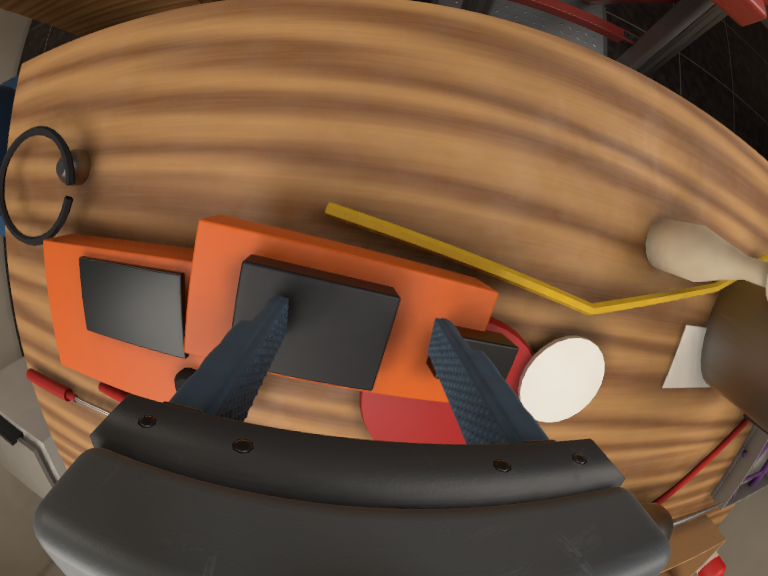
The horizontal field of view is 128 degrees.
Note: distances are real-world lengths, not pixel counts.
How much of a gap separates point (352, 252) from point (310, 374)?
0.282 ft

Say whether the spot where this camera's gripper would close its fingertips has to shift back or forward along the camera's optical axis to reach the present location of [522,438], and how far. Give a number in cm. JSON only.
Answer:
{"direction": "back", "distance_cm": 11.0}

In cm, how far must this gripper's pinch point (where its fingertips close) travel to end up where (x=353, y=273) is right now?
3.9

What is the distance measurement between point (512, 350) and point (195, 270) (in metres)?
0.231

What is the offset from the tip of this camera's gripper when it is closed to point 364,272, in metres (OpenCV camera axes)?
(0.002, -0.034, 0.020)

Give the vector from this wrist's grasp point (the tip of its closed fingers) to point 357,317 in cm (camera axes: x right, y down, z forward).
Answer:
(-0.2, -0.5, 0.4)

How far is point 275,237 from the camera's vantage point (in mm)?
211

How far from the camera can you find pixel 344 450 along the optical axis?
69 millimetres

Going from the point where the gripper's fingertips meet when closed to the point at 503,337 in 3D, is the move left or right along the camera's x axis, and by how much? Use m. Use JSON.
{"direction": "right", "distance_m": 0.107}

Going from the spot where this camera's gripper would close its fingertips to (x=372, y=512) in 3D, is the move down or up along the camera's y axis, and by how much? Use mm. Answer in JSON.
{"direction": "down", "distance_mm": 17}

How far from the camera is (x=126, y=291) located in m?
0.253

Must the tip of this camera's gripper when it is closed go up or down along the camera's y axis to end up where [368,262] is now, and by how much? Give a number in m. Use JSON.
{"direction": "up", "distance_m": 0.040}

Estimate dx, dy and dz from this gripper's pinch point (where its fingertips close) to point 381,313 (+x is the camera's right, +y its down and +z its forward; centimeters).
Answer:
(1.3, -0.7, 0.6)

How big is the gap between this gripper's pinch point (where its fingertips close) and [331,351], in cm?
2.6

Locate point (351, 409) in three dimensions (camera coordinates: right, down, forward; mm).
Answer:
(-34, 127, 343)

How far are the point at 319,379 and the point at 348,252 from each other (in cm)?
8.6

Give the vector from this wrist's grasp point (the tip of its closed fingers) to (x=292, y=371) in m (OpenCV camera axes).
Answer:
(-0.045, 0.031, 0.007)

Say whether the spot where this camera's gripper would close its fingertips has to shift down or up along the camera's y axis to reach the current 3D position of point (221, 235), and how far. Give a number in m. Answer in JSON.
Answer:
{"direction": "up", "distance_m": 0.057}

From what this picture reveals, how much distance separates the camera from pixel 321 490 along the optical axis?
5.7cm

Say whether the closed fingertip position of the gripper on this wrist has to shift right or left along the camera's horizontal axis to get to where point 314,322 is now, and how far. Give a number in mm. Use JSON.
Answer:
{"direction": "left", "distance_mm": 28}
